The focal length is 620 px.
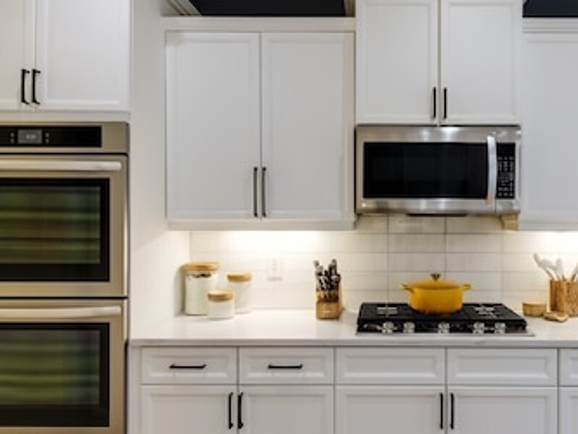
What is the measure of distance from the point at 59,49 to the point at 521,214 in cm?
210

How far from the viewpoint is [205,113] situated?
9.76 feet

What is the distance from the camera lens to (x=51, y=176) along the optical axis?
103 inches

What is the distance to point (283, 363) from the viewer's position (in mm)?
2582

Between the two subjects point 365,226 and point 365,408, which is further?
point 365,226

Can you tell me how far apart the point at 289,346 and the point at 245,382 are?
0.23m

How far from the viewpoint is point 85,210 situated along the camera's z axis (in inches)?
103

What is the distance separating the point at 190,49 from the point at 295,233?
103cm

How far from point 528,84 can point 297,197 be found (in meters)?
1.21

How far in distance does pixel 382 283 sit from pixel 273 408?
3.06 ft

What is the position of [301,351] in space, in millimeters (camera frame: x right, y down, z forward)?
(57, 555, 2571)

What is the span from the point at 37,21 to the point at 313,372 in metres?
1.79

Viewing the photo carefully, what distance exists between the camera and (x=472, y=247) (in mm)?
3119

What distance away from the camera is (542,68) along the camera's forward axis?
277 centimetres

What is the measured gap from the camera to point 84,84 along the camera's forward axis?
2.63 m

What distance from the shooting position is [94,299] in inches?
103

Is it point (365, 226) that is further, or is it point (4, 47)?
point (365, 226)

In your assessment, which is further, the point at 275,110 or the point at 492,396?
the point at 275,110

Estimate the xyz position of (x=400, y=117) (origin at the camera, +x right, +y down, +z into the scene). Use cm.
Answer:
(51, -45, 277)

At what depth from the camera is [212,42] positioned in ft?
9.73

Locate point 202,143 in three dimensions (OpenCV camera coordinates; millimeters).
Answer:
(-390, -343, 2976)
